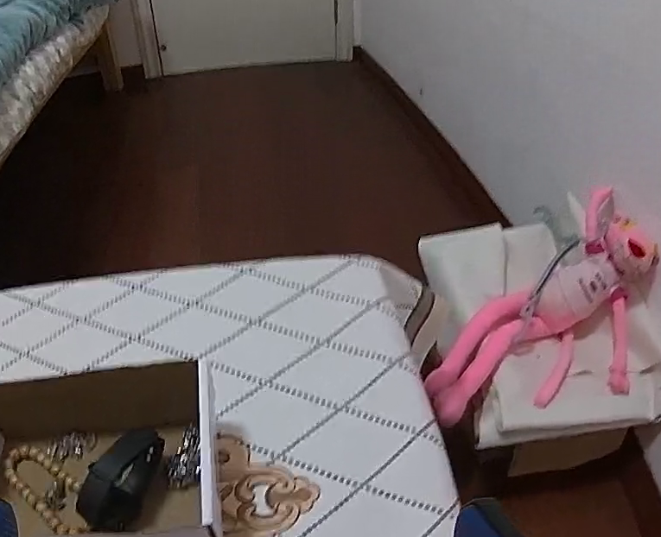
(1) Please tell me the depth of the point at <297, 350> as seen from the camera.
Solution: It's 43.5 centimetres away.
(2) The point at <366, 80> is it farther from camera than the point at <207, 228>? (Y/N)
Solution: Y
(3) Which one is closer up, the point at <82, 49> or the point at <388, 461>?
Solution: I'd say the point at <388, 461>.
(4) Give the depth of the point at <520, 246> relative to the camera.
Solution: 92.6 centimetres, roughly.
